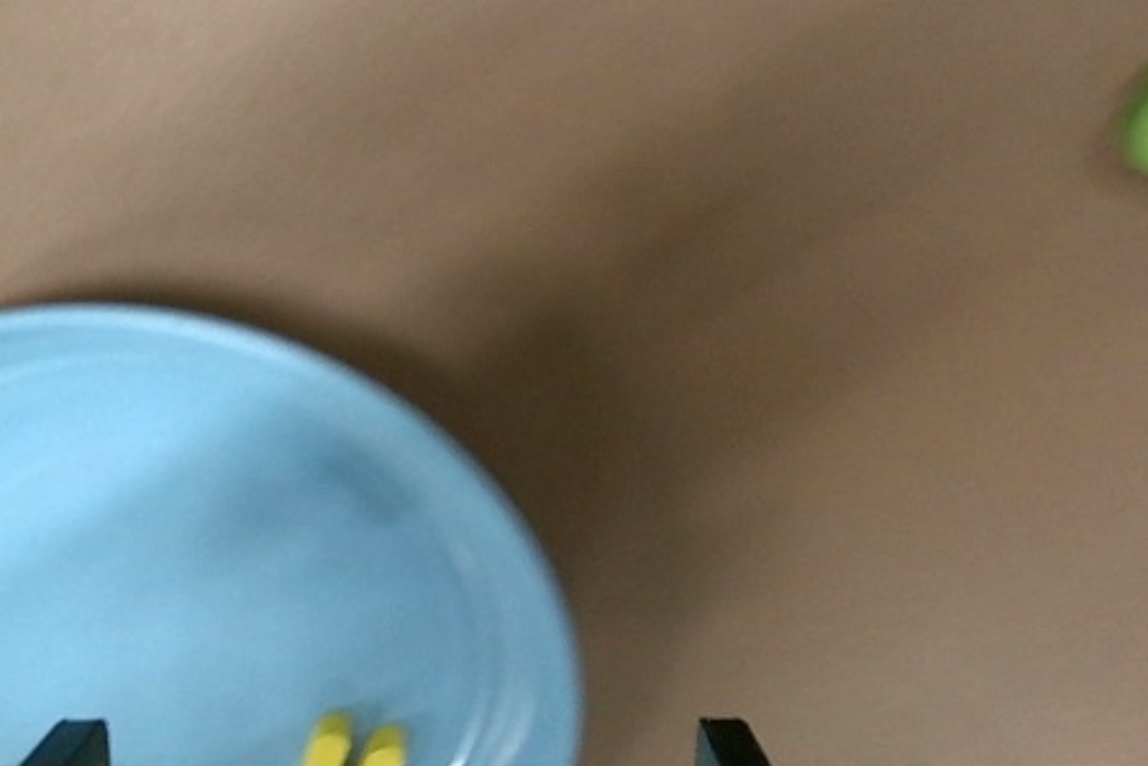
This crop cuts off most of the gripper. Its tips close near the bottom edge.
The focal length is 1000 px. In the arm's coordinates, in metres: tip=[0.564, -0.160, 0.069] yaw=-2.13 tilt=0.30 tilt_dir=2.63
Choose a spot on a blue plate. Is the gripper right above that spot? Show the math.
Blue plate: pixel (103, 508)
Going straight down, the gripper lands at: (417, 530)
Error right in the picture ≈ -0.071 m
Error up in the picture ≈ 0.006 m
Picture right, in the arm's axes = (cos(yaw), sin(yaw)) = (cos(-2.13), sin(-2.13)) = (-0.531, -0.848)
Picture up, in the arm's axes = (-sin(yaw), cos(yaw)) = (0.848, -0.531)
Move = error right × picture right + error up × picture up = -0.071 × (-0.531, -0.848) + 0.006 × (0.848, -0.531) = (0.043, 0.057) m
Goal = tip + move = (0.564, -0.160) + (0.043, 0.057) = (0.607, -0.103) m
Length of the move = √(0.043² + 0.057²) = 0.071 m
Lined up (within 0.02 m)? 0.071 ≥ 0.02, so no
